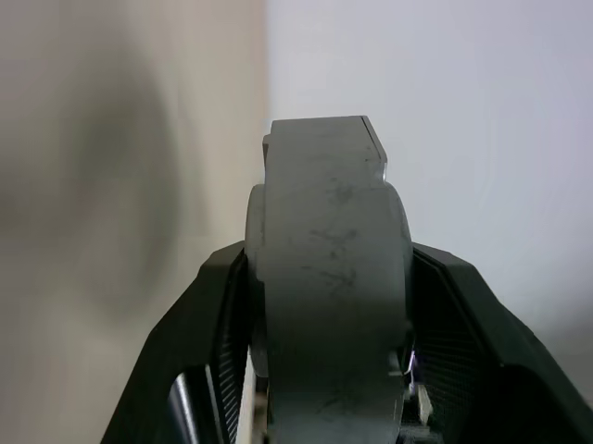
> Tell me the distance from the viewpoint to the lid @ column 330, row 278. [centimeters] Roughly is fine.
Close to 8 cm.
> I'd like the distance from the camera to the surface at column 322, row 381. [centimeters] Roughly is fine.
I'd estimate 7 cm.
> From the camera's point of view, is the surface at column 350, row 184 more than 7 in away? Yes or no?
No.
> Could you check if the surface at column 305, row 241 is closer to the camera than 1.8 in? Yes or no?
No.
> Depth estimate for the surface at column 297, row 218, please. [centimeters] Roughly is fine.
Its depth is about 8 cm.
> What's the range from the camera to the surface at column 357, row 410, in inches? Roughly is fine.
About 3 in.
